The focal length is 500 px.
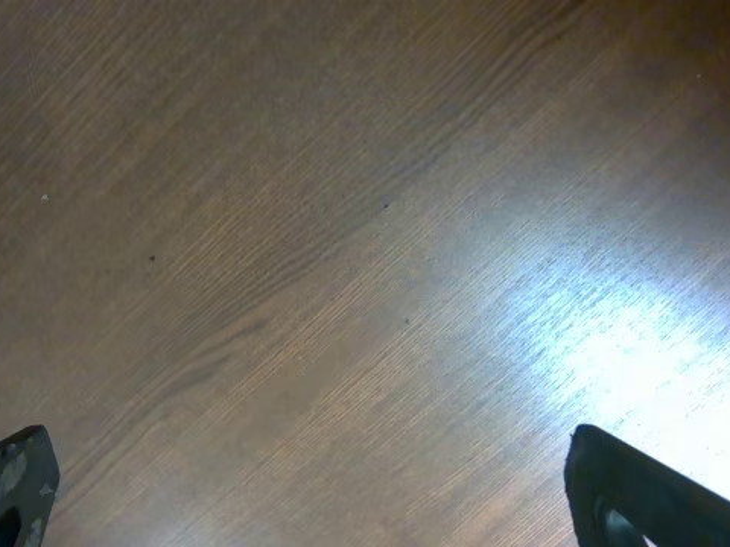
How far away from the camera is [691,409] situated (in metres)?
0.391

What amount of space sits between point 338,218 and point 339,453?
17.1 centimetres

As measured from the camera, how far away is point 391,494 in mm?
372

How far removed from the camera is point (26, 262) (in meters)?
0.302

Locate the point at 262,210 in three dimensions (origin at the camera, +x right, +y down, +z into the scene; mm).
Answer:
(-68, -41, 318)

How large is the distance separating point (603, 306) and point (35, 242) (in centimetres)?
38.9

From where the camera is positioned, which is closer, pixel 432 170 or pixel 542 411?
pixel 432 170

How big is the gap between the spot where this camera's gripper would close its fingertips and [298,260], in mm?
240

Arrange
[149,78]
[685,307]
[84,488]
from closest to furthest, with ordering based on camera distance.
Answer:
[149,78], [84,488], [685,307]

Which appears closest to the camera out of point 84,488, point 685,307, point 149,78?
point 149,78

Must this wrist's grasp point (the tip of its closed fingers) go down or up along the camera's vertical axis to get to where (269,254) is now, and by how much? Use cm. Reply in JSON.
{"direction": "up", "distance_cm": 4.7}

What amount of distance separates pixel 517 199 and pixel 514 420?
160 millimetres

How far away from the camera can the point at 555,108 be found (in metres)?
0.332

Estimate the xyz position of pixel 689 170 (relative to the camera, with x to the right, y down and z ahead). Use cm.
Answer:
(21.7, -6.9, 35.3)

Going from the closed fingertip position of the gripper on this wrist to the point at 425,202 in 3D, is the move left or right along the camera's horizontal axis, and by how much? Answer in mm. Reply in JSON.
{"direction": "right", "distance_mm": 49}

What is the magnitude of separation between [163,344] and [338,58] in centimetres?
22.0

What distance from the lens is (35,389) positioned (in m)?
0.319

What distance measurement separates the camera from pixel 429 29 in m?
0.311

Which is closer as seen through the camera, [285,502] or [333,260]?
[333,260]

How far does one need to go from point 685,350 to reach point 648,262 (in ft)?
0.244

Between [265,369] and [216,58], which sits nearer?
[216,58]

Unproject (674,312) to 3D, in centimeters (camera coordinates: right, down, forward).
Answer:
(21.9, 2.8, 37.3)

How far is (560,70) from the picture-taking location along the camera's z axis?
0.328 meters

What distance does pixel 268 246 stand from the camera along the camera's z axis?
1.060 feet

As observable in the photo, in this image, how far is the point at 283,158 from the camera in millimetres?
314

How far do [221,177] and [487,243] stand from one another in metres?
0.183

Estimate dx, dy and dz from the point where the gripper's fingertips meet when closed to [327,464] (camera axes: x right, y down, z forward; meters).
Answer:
(-0.018, 0.105, 0.265)
